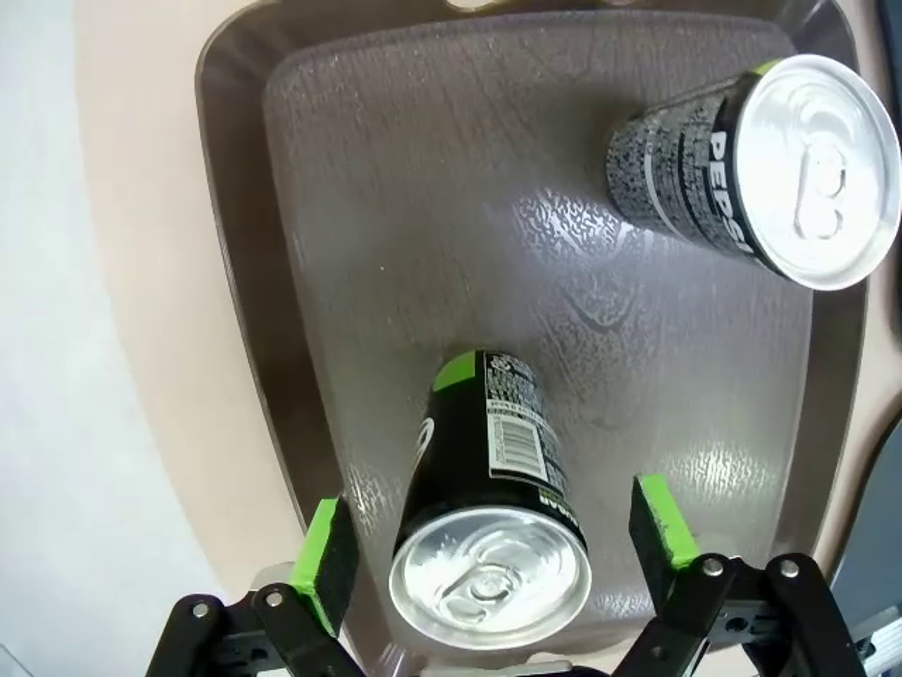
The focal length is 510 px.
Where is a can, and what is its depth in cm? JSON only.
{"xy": [489, 574], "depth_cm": 12.2}
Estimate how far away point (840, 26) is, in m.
0.143
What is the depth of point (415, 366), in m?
0.227
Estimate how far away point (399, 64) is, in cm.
17.9
